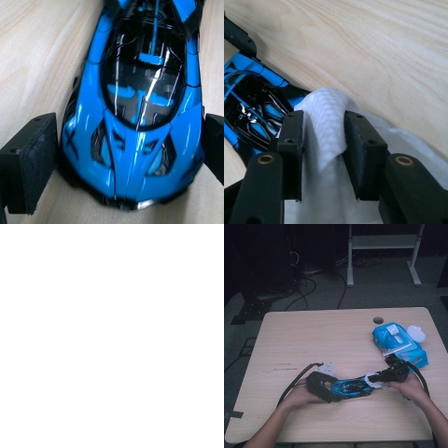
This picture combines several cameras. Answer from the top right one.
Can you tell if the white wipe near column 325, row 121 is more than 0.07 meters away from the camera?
Yes
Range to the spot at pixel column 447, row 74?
13.4 centimeters
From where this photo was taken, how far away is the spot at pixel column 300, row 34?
18.7 centimeters
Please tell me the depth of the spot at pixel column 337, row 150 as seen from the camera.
8.1 centimeters
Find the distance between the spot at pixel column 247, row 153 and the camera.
12.7 centimeters
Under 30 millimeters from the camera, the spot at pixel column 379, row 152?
No
